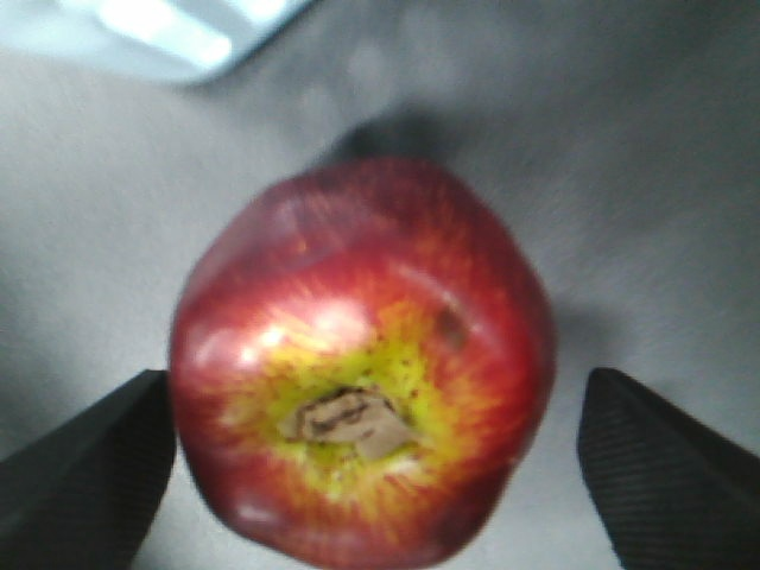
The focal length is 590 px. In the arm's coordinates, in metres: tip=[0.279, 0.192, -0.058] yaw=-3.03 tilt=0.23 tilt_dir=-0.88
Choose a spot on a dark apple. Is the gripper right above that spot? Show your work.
Dark apple: at (362, 371)
Where the gripper would land: (381, 413)
Gap right in the picture ~ 0.000 m
Gap up in the picture ~ 0.022 m
Picture right, in the arm's axes = (cos(yaw), sin(yaw)) = (cos(-3.03), sin(-3.03)) = (-0.994, -0.111)
Picture up, in the arm's axes = (-sin(yaw), cos(yaw)) = (0.111, -0.994)
Move = gap right * picture right + gap up * picture up = 0.000 * (-0.994, -0.111) + 0.022 * (0.111, -0.994) = (0.002, -0.022) m
Goal = tip + move = (0.279, 0.192) + (0.002, -0.022) = (0.281, 0.170) m
Distance to move = sqrt(0.002**2 + (-0.022)**2) = 0.022 m
Lined up (within 0.02 m)? 0.022 >= 0.02, so no
